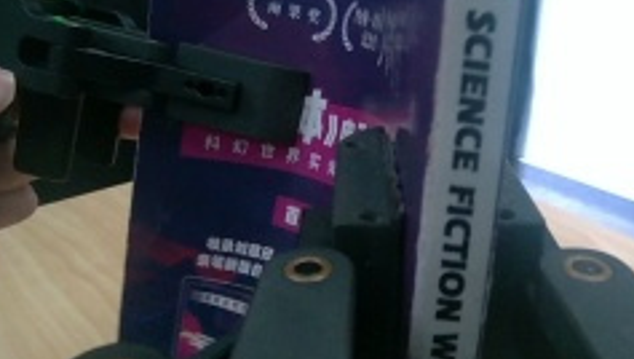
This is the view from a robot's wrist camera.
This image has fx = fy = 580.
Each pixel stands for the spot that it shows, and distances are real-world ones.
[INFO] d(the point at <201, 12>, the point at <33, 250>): 0.375 m
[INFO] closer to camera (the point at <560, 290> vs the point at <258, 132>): The point at <560, 290>
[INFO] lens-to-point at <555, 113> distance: 1.931 m
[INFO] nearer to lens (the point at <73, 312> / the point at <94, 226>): The point at <73, 312>
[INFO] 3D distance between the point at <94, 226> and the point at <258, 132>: 0.393 m
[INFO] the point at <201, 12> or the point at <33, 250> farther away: The point at <33, 250>
